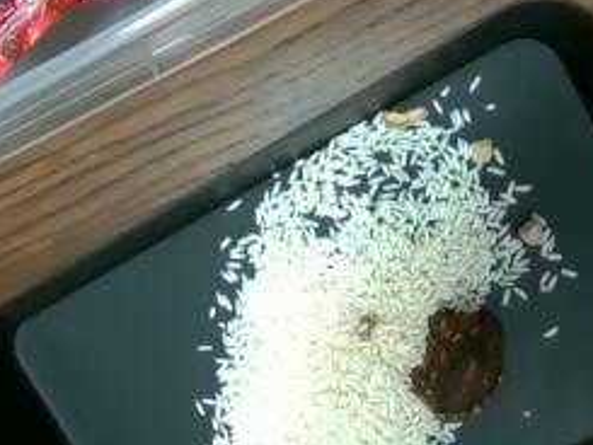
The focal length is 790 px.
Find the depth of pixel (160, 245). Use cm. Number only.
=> 31.4
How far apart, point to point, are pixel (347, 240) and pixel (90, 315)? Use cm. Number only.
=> 11.1
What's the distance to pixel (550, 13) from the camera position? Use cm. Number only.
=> 26.8
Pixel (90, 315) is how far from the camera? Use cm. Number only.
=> 32.4
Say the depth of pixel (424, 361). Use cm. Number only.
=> 30.1
